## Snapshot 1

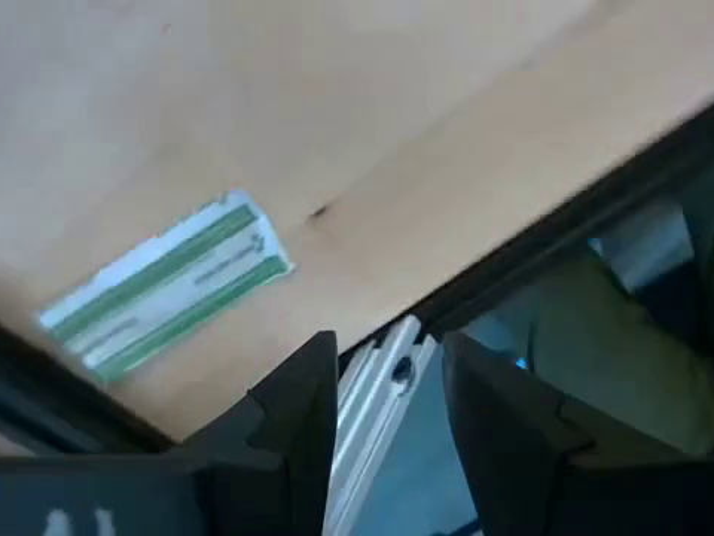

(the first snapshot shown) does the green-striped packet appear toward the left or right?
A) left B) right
A

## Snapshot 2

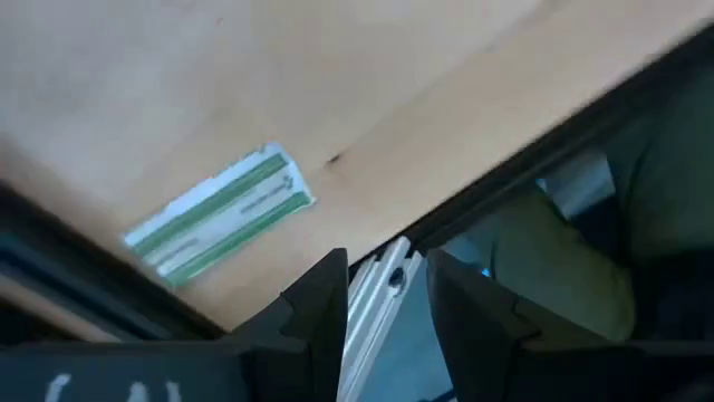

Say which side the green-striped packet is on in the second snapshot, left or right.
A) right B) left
B

